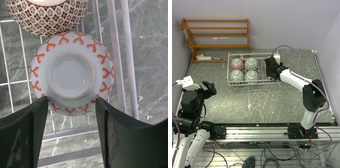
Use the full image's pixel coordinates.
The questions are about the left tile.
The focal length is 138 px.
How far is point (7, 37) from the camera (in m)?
0.227
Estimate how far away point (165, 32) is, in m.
0.263
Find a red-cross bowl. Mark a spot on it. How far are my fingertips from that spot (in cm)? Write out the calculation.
Where the fingertips would meet: at (74, 98), depth ≈ 14.9 cm
Red-cross bowl: at (71, 73), depth ≈ 14.5 cm
Forward = object depth − fingertip depth = 14.5 − 14.9 = -0.4 cm
Right of the fingertips ≈ -0.3 cm
Down from the fingertips ≈ -2.7 cm
Straight-line distance = √(forward² + right² + down²) = √((-0.4)² + (-0.3)² + (-2.7)²) = 2.7 cm
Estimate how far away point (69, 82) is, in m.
0.145
